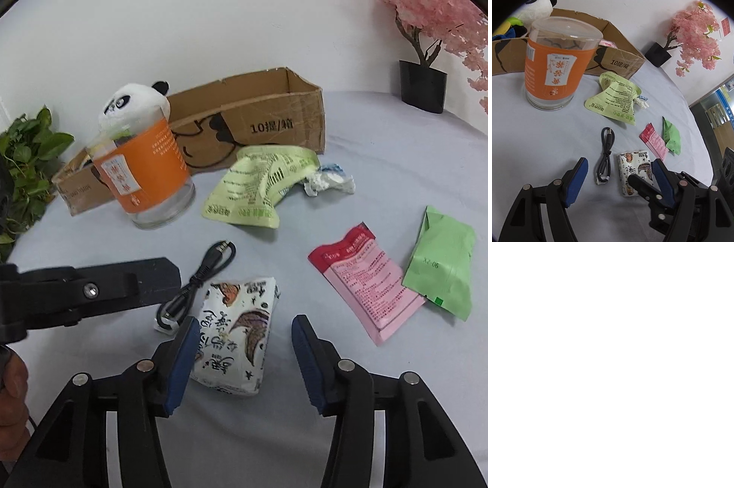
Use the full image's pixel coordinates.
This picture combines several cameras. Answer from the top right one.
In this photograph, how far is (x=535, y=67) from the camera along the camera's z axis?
8.7 centimetres

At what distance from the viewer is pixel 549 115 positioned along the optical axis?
0.480 feet

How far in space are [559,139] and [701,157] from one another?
502 mm

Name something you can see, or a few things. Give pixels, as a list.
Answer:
- thin black audio cable (607, 149)

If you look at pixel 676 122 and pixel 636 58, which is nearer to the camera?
pixel 636 58

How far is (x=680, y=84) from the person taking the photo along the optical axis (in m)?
1.13

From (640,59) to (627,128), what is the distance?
16.6 cm

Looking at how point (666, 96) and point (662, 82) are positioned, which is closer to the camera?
point (666, 96)

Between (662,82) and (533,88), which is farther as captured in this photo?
(662,82)

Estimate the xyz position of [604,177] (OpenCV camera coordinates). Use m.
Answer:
(-0.013, 0.076, 0.141)

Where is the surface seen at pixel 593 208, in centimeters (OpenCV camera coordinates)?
(-2.7, 10.9, 11.2)

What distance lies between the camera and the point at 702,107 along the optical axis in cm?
180.0

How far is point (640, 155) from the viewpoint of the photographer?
0.547 ft

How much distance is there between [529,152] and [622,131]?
15.4 centimetres

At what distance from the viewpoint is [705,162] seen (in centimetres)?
36.1

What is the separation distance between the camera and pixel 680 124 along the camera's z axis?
0.35 m

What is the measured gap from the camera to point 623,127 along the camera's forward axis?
208 millimetres

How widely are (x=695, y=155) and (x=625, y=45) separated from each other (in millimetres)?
447
